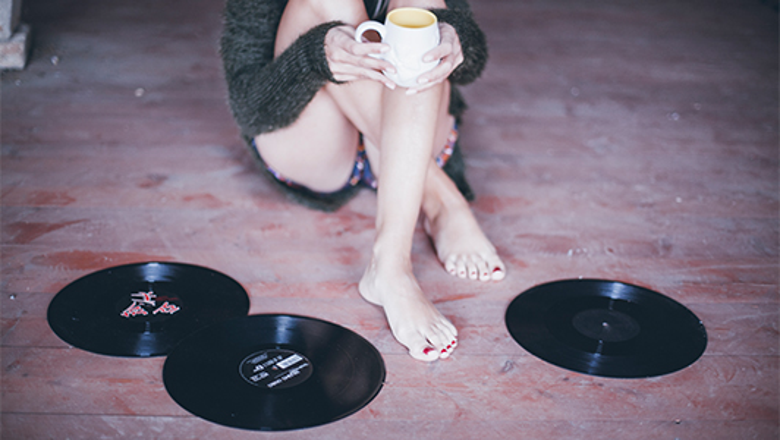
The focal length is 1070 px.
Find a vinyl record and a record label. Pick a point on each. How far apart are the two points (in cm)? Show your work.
Vinyl record: pixel (274, 371), depth ≈ 145.9 cm
Record label: pixel (276, 368), depth ≈ 146.5 cm
Gap across the image ≈ 0.3 cm
Depth gap = 146.5 - 145.9 = 0.6 cm
Total distance = √(gap across the image² + depth gap²) = √(0.3² + 0.6²) = 0.7 cm
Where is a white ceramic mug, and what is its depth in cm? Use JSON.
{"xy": [405, 41], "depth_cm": 143.3}
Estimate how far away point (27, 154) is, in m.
2.06
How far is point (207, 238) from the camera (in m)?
1.81
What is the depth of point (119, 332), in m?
1.53
